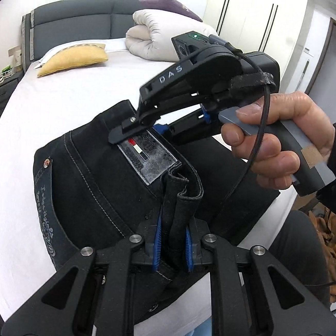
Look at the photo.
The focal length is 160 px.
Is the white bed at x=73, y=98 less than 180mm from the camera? No.
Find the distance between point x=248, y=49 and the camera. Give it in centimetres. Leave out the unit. 146.0
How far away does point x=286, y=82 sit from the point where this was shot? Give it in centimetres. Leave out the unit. 147.9
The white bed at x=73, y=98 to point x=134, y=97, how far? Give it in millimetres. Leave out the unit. 222
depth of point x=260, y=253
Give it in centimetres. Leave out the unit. 6.1
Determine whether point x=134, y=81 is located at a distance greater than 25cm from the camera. Yes.
